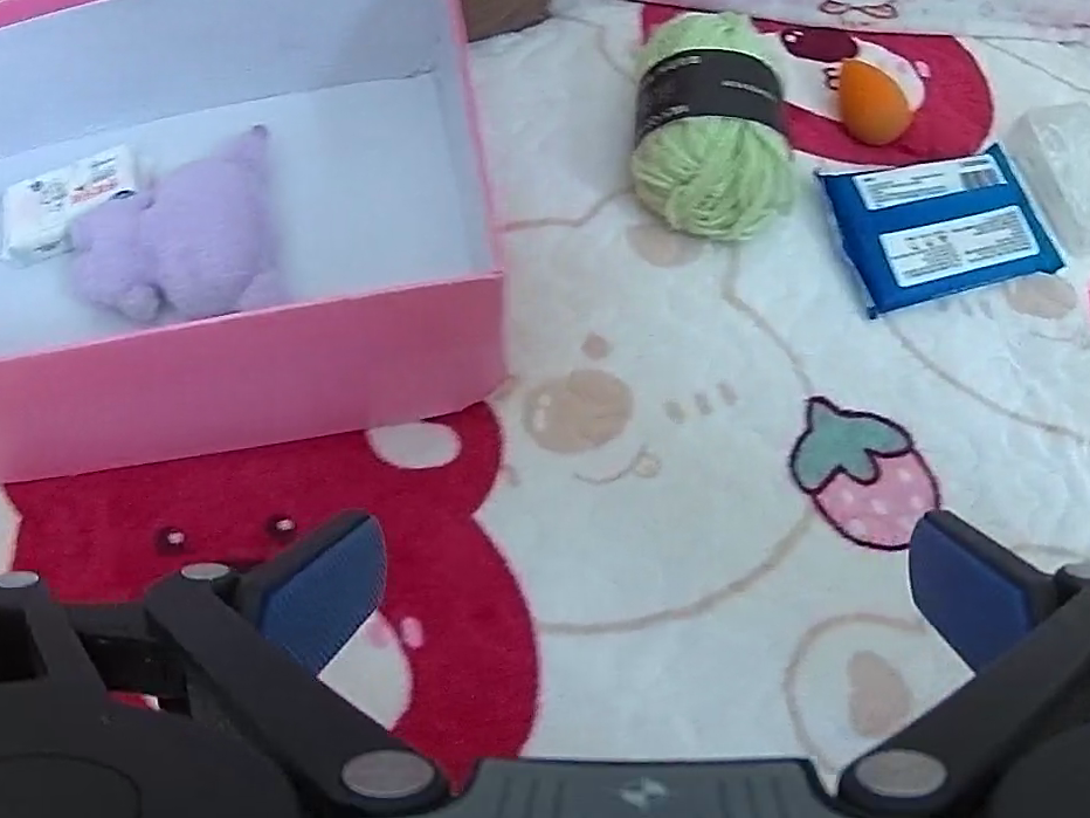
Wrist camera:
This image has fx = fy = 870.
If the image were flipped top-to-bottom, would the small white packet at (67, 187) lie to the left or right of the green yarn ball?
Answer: Left
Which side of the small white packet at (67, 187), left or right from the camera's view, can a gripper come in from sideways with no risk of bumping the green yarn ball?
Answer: Left
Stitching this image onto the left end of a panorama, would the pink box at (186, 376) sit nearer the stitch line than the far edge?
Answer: No
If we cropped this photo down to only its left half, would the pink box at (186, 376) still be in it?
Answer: Yes
